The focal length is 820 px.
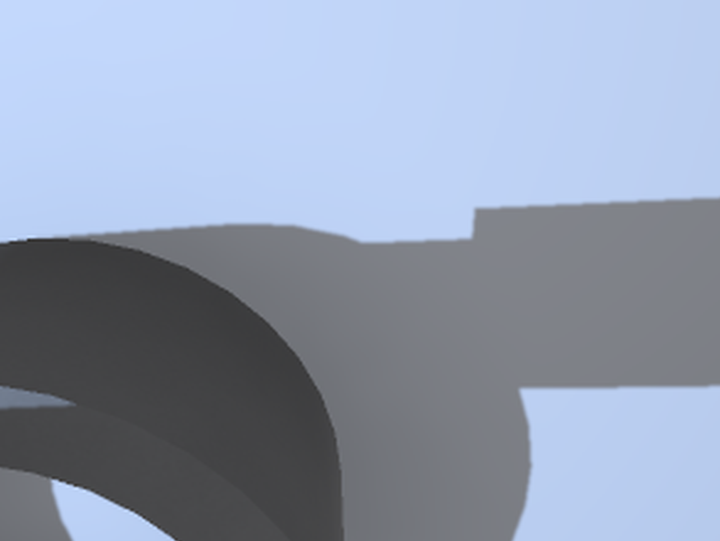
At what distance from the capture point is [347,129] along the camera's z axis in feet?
0.430

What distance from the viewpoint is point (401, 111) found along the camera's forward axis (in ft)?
0.428

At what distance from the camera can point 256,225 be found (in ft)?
0.447

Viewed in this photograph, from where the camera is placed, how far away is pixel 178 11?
12.3 centimetres

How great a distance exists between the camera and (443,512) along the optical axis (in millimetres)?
159

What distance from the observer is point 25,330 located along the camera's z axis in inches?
4.10

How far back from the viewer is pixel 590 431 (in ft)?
0.506

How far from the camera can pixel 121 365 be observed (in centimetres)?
10.4
